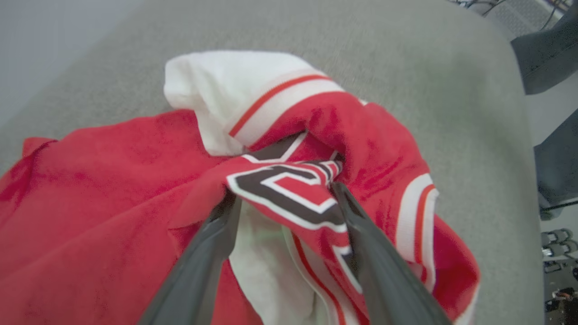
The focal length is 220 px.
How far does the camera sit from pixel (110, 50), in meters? 0.217 meters, roughly.
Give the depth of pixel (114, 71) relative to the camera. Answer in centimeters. 20.4 centimeters, roughly.
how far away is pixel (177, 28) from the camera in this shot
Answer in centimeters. Approximately 23.1 centimeters.
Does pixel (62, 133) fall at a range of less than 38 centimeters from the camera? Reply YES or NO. YES
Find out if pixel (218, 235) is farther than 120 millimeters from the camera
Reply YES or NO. NO
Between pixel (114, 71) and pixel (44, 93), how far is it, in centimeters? Somewhere around 6.7 centimeters.
